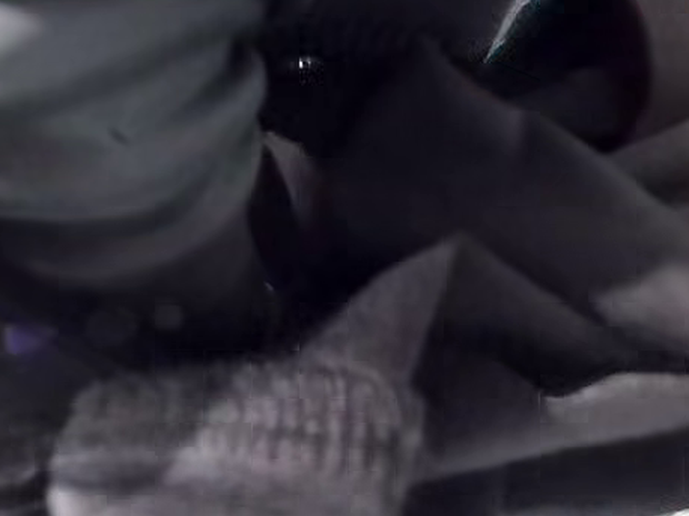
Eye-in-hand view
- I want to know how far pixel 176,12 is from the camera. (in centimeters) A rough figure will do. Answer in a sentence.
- The camera is 5 centimeters from pixel 176,12.
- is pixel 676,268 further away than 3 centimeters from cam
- yes
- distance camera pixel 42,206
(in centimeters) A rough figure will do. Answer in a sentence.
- I'd estimate 5 centimeters.
